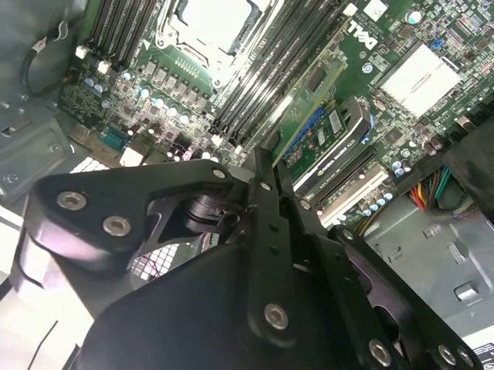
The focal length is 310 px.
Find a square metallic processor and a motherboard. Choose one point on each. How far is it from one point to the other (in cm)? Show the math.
Square metallic processor: at (421, 79), depth ≈ 23.3 cm
Motherboard: at (356, 89), depth ≈ 25.5 cm
Offset across the image ≈ 4.3 cm
Depth offset = 25.5 - 23.3 = 2.2 cm
Straight-line distance = √(offset across the image² + depth offset²) = √(4.3² + 2.2²) = 4.8 cm
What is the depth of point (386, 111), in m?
0.262
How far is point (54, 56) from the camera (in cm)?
24.7
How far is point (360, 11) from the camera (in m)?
0.224
